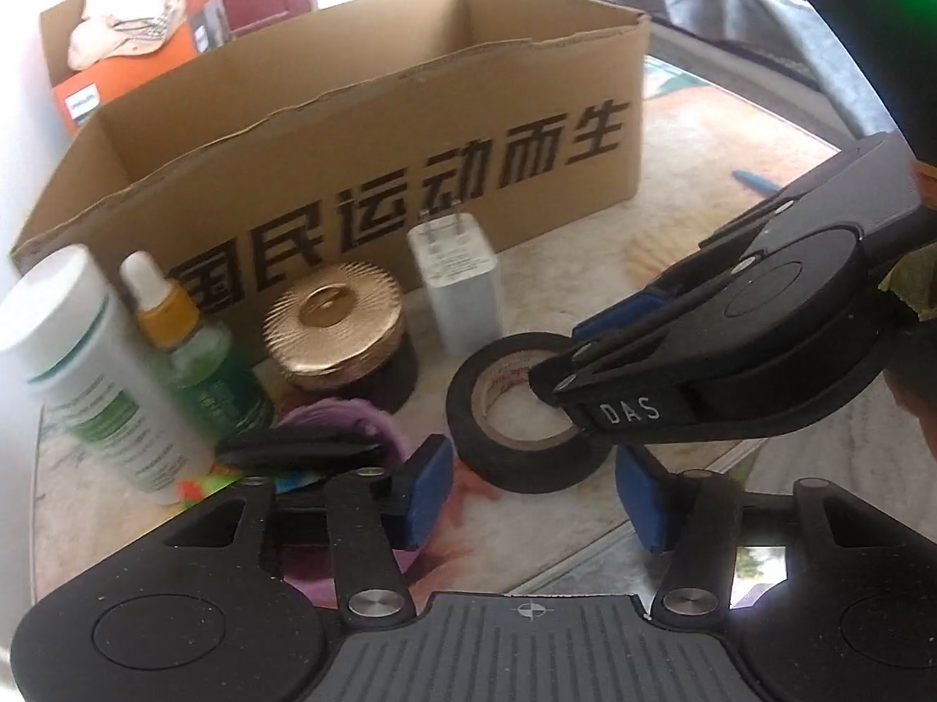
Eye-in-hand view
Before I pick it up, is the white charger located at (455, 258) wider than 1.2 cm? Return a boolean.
true
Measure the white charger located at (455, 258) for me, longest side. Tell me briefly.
At its longest, the white charger located at (455, 258) measures roughly 5.6 cm.
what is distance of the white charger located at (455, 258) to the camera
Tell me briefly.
The white charger located at (455, 258) is at a depth of 20.1 cm.
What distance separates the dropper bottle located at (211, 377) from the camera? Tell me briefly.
The range from the camera to the dropper bottle located at (211, 377) is 16.8 cm.
